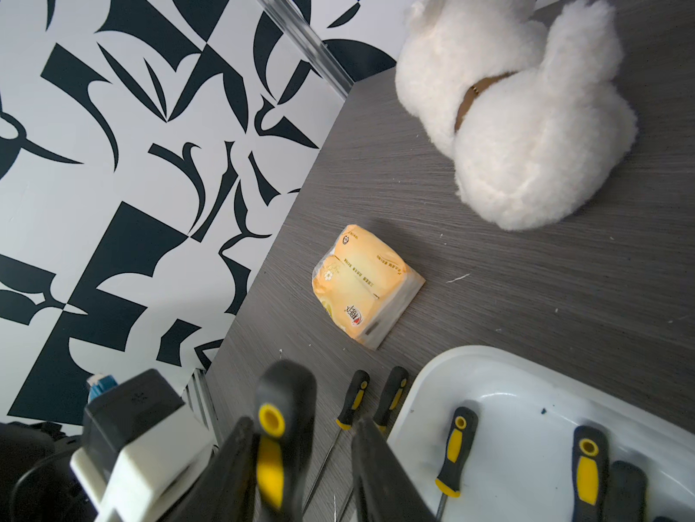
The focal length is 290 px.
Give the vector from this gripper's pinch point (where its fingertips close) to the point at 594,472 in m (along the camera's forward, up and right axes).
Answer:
(0.095, -0.063, 0.154)

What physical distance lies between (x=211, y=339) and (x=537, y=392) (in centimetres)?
64.8

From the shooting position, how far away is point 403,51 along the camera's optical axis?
0.312 meters

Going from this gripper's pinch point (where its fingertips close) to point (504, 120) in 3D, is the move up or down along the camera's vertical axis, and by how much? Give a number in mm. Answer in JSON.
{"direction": "up", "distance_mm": 145}

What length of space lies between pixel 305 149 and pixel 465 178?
53.9cm

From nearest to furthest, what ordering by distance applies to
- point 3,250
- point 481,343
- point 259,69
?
point 481,343, point 3,250, point 259,69

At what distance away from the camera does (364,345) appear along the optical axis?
1.099 feet

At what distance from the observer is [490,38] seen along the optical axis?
0.874 feet

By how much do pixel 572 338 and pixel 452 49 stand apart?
241 mm

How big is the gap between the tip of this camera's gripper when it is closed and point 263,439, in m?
0.026

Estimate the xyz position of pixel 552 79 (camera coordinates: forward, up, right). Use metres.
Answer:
(0.207, 0.108, 0.129)

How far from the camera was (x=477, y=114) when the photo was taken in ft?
0.799

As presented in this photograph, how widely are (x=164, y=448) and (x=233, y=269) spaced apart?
0.595 m

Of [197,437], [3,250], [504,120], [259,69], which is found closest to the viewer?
[197,437]

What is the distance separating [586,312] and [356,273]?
204 mm

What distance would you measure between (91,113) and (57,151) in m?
0.084

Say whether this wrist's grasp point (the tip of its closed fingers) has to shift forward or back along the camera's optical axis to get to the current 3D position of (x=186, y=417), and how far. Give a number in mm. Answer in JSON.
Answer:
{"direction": "forward", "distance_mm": 27}

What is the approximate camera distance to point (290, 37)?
25.16 inches

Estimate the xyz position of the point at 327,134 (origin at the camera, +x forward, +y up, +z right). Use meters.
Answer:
(0.739, 0.298, -0.056)

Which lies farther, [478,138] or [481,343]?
[481,343]

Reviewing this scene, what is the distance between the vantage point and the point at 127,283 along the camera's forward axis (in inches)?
21.10

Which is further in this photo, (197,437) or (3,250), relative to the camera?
(3,250)

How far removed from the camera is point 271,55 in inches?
24.57

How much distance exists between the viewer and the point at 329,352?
15.62 inches

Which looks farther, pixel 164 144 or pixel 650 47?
pixel 164 144

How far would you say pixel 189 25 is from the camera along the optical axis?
0.519 m

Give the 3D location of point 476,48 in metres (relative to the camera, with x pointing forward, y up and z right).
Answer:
(0.268, 0.169, 0.108)
